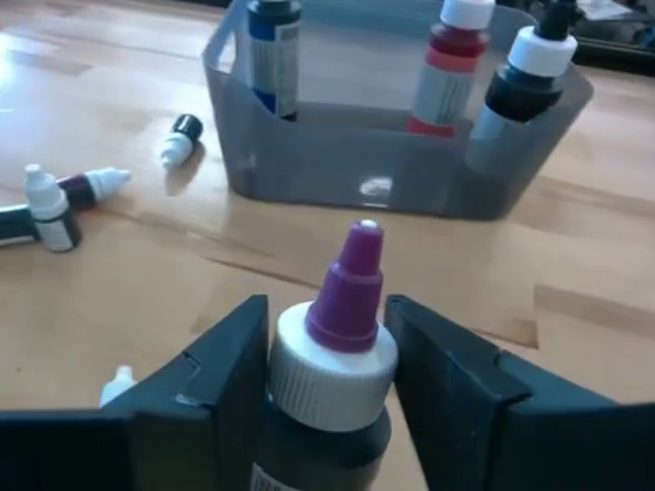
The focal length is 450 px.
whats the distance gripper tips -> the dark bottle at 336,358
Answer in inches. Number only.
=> 1.0
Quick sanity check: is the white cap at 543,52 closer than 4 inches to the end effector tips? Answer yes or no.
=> no
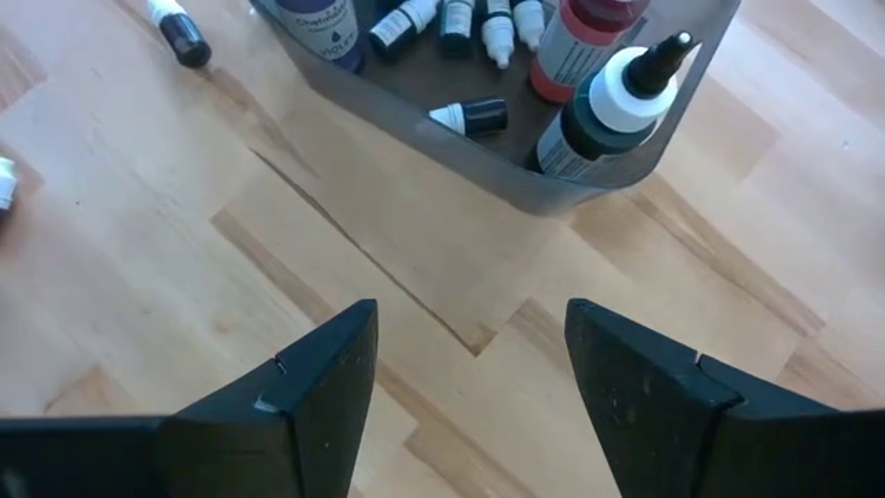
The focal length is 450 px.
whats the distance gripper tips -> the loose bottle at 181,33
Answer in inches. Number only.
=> 9.9
